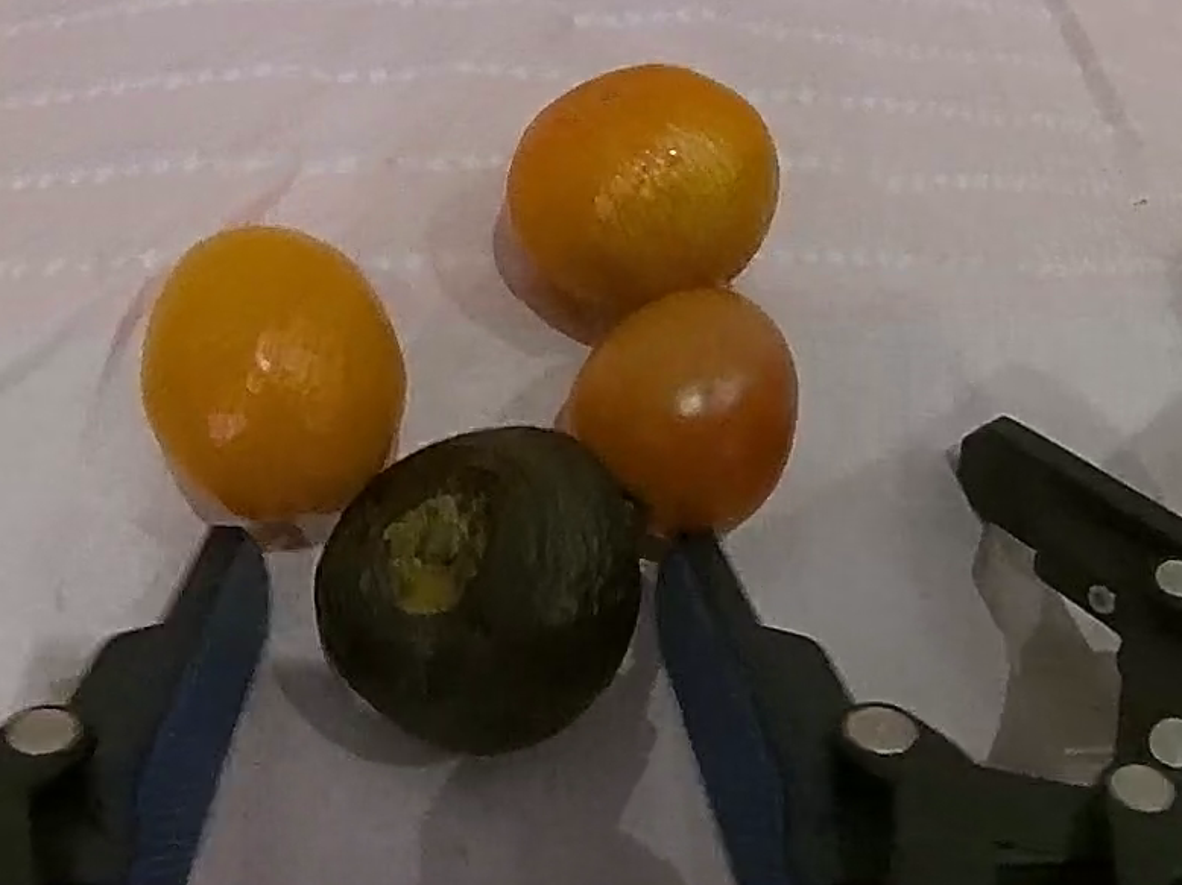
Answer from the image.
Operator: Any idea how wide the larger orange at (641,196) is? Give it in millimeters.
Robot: roughly 42 mm
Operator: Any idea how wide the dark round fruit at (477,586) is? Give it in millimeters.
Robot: roughly 40 mm
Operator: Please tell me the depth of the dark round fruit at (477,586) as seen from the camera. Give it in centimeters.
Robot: roughly 10.0 cm
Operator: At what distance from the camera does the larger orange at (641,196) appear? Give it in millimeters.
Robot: roughly 123 mm
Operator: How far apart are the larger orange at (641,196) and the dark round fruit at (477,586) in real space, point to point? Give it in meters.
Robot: roughly 0.056 m
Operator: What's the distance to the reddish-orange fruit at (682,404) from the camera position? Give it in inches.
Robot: roughly 4.4 in
